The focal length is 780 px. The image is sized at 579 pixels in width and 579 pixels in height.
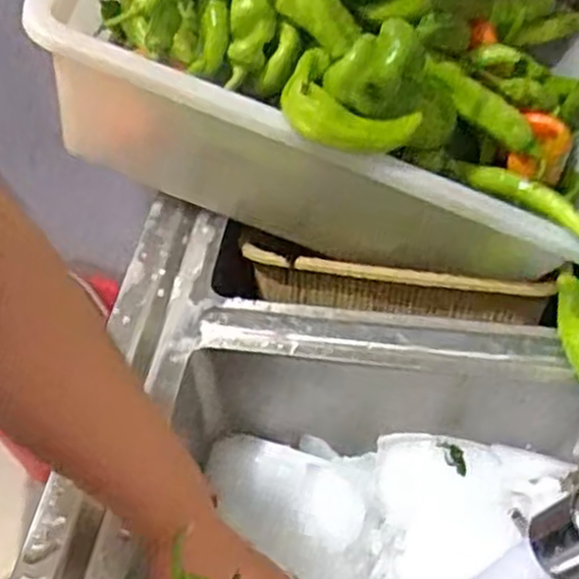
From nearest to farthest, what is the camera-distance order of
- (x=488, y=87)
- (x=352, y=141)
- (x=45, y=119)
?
(x=352, y=141) < (x=488, y=87) < (x=45, y=119)

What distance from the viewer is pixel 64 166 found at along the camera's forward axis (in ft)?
4.02

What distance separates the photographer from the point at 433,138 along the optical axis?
2.023 feet

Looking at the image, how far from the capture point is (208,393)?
0.61m

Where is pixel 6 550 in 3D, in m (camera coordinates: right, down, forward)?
(-0.444, 0.408, 1.185)

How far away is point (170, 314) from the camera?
24.11 inches

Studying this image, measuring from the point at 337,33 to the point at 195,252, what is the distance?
207 mm

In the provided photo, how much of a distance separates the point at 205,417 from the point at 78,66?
282 millimetres

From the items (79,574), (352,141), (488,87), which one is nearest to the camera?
(79,574)

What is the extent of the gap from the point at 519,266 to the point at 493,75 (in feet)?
0.50

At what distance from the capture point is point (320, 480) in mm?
607

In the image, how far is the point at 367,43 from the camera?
53.7 centimetres

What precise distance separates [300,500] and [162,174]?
0.947 feet

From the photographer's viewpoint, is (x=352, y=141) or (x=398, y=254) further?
(x=398, y=254)

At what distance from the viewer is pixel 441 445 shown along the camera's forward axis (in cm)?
63.1

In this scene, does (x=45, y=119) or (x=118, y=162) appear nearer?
(x=118, y=162)

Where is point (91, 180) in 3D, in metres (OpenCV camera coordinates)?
(-0.316, -0.172, 1.234)

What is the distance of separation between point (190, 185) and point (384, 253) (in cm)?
17.2

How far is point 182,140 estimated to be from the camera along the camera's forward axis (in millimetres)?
605

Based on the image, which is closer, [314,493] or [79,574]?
[79,574]

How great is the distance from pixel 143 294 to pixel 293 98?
0.19 meters

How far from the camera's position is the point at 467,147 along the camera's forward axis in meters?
0.63

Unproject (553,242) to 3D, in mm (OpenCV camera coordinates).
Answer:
(194, -34, 593)
